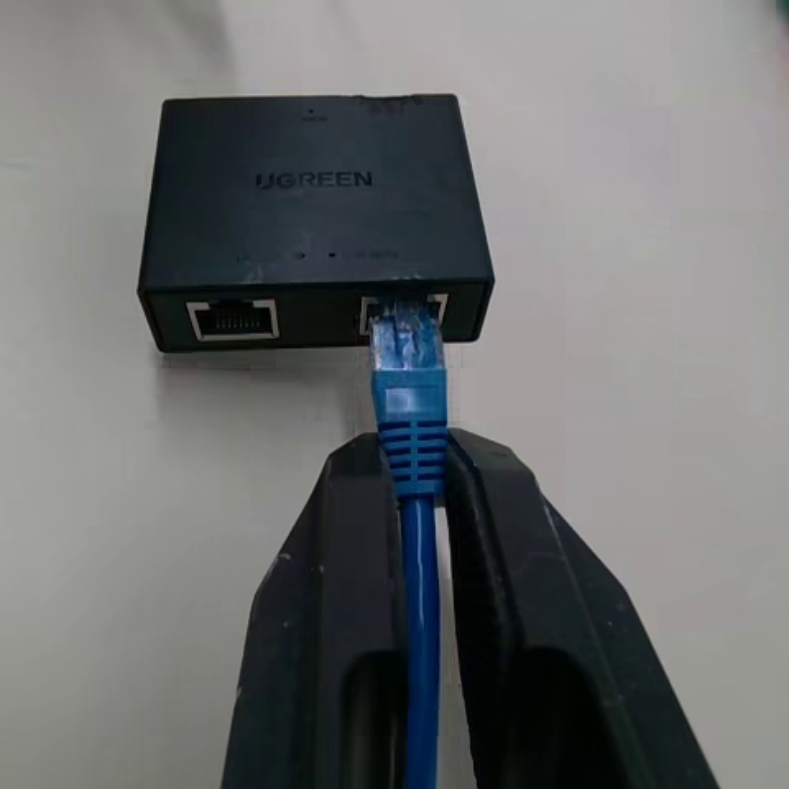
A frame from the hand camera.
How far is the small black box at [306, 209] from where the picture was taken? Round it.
11 centimeters or so.
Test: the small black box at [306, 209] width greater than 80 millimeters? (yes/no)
No
